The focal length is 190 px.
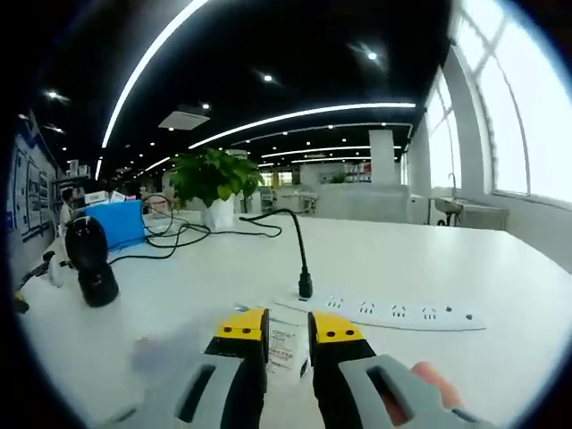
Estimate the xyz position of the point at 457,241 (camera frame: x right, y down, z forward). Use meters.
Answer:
(0.469, 0.060, 0.406)

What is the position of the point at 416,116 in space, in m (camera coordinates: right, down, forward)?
(2.808, -2.449, 3.283)

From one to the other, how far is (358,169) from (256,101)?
10.211ft

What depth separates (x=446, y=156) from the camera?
2.131m

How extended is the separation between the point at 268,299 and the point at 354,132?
553.6 centimetres

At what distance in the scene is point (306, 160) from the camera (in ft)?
16.465

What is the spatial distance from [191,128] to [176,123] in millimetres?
469

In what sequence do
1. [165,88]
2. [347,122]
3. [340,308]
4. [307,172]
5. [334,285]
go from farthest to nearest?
[307,172]
[347,122]
[165,88]
[334,285]
[340,308]

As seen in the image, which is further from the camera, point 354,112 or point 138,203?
point 354,112

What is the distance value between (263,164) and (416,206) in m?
4.190

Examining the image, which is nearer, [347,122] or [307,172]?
[347,122]

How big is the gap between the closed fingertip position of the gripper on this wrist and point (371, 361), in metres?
0.075

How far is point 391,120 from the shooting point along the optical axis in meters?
3.851

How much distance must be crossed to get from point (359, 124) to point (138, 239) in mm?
4993

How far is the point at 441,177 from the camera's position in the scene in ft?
7.878

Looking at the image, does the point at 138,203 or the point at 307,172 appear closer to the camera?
the point at 138,203

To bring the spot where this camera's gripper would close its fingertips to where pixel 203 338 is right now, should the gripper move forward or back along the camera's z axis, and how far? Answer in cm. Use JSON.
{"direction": "forward", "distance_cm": 2.5}

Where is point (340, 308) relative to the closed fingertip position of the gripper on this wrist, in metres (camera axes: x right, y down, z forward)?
(0.044, 0.055, 0.089)

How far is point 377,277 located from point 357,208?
1.925 feet

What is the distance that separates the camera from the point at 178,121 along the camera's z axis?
122.35 inches

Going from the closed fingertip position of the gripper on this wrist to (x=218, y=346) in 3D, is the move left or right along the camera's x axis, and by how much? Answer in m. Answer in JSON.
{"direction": "left", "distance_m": 0.045}

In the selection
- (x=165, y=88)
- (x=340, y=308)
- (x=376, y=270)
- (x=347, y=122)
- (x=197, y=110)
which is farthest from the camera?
(x=347, y=122)

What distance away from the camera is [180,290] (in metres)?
0.250

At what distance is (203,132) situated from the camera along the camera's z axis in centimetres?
426.8

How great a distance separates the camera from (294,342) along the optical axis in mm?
157

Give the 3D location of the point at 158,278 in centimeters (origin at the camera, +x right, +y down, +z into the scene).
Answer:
(-26.2, 10.8, 27.7)

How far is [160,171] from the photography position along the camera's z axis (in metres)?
4.799
